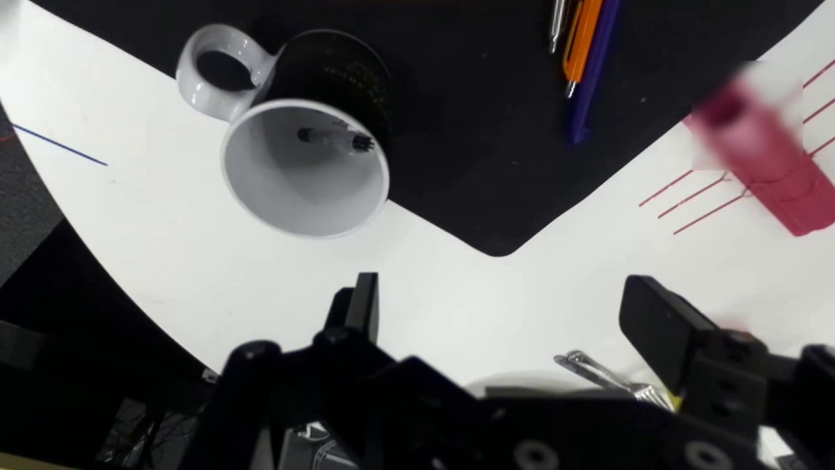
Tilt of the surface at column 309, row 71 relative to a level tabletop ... 89 degrees
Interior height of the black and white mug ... 8.5 centimeters
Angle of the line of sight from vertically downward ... 43 degrees
